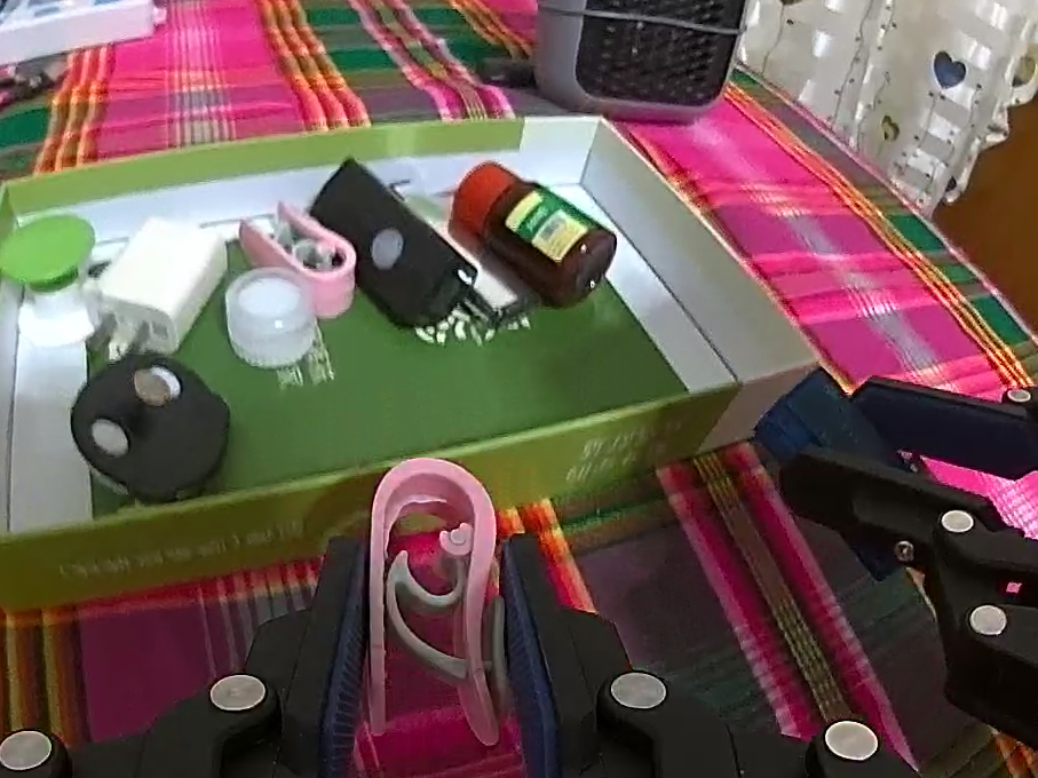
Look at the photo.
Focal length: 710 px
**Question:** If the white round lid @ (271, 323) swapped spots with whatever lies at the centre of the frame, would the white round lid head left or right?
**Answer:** right

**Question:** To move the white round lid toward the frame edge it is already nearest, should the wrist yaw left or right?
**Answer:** right

